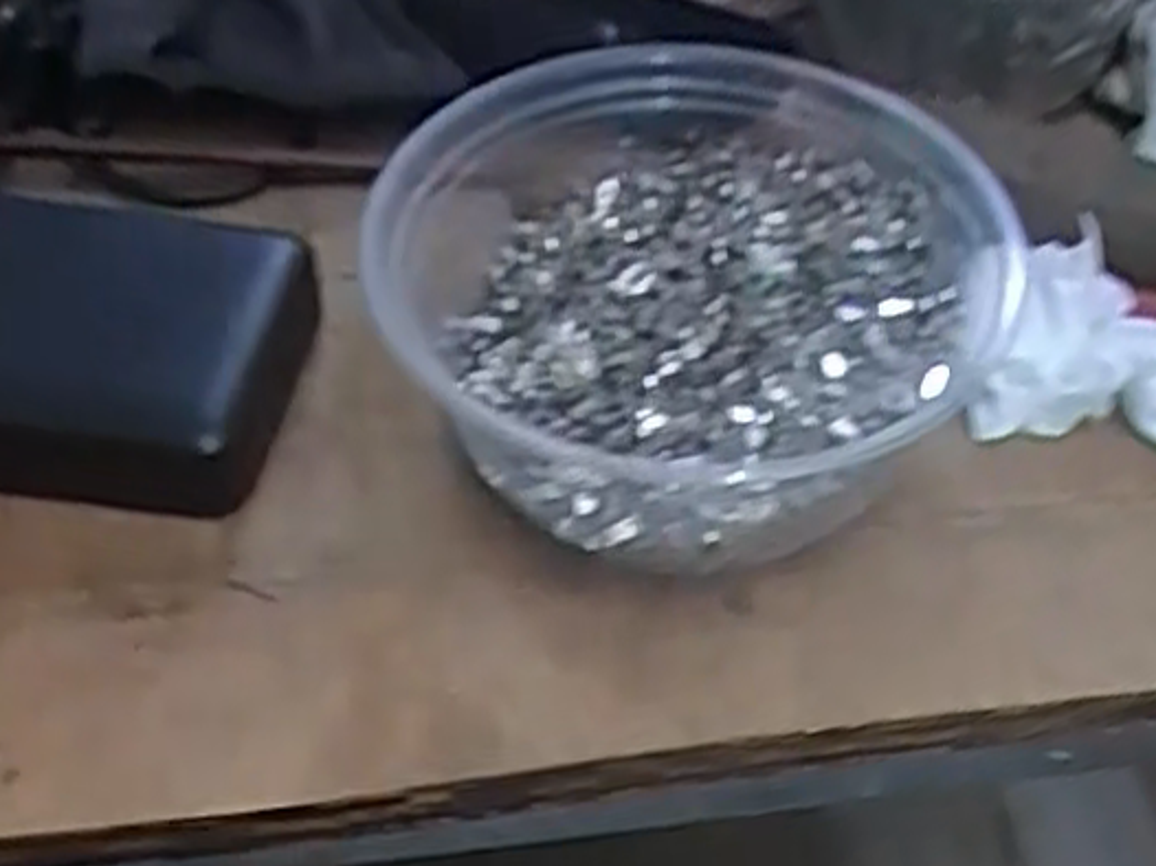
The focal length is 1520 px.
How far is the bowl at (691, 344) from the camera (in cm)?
34.7
